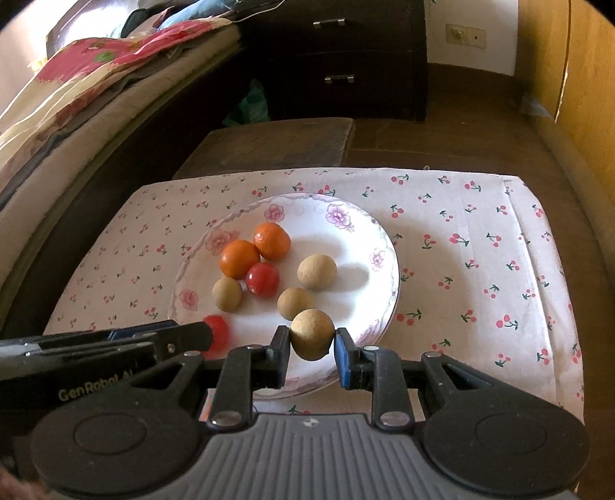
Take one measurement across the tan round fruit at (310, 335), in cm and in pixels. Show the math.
Real span ≈ 2.6 cm
Opposite edges: (304, 359), (317, 309)
Span in pixels = √((317 - 304)² + (359 - 309)²) = 52 px
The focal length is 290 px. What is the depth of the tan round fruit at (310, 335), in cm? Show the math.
Depth = focal length × real span / span in pixels = 290 × 2.6 / 52 = 14.5 cm
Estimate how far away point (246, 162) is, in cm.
39.5
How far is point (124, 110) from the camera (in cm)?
39.1
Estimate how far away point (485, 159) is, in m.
0.701
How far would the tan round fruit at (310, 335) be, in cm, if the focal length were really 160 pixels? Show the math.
Depth = focal length × real span / span in pixels = 160 × 2.6 / 52 = 8.0 cm
